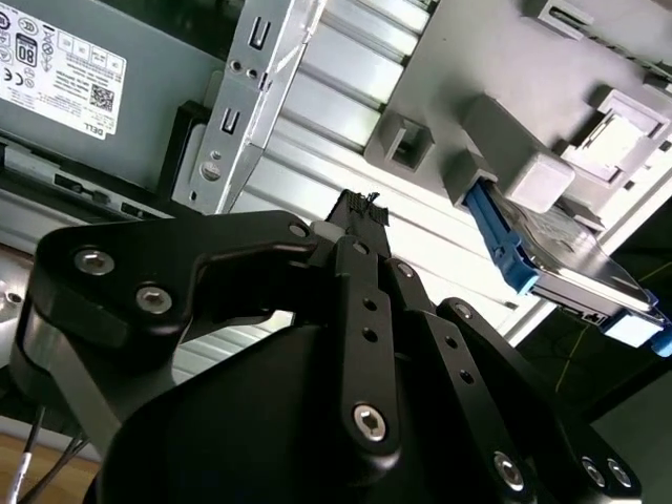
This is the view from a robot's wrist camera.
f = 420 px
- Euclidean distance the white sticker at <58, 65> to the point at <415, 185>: 27.3 cm
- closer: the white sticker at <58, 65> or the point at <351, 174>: The white sticker at <58, 65>
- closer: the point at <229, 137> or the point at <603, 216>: The point at <229, 137>
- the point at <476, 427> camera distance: 7.2 cm
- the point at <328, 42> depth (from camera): 31.4 cm
